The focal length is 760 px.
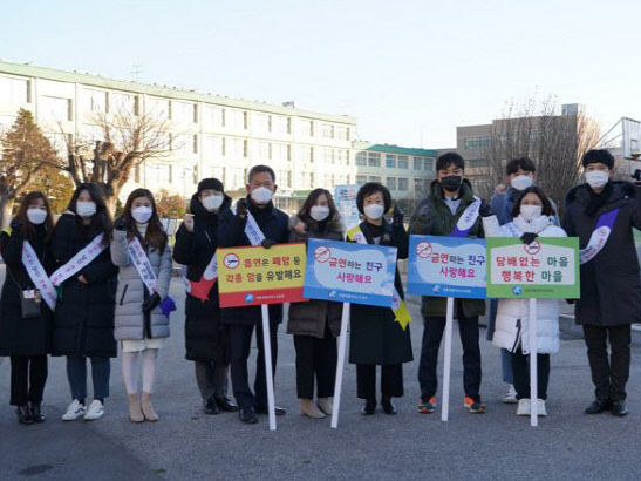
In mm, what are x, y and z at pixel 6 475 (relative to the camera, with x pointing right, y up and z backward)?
(-1909, -1430, -4718)

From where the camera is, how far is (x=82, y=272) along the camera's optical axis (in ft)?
19.7

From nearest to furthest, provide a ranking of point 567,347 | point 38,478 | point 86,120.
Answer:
point 38,478, point 567,347, point 86,120

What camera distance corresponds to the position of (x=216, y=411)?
6178 millimetres

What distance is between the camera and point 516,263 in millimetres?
5863

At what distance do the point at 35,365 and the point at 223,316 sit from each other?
151 centimetres

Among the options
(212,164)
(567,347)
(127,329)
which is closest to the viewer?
(127,329)

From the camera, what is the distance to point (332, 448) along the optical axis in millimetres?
5107

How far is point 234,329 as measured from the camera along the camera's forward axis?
605cm

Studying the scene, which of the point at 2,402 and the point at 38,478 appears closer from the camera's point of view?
the point at 38,478

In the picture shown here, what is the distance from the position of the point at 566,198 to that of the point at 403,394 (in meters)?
2.15

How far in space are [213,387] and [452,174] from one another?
2621mm

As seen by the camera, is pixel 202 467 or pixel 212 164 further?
pixel 212 164

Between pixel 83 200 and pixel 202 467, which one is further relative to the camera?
pixel 83 200

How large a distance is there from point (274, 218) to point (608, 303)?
271 centimetres

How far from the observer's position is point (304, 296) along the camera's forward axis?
19.1 feet

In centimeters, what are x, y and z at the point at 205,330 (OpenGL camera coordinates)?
(-92, -72, -615)

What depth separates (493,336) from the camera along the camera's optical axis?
20.7 feet

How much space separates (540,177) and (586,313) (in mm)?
15856

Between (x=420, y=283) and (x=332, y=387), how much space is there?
1.13m

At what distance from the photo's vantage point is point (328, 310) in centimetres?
601

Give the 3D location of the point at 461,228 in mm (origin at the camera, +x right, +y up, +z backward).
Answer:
(1133, 99, -6094)

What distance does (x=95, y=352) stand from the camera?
5.96m
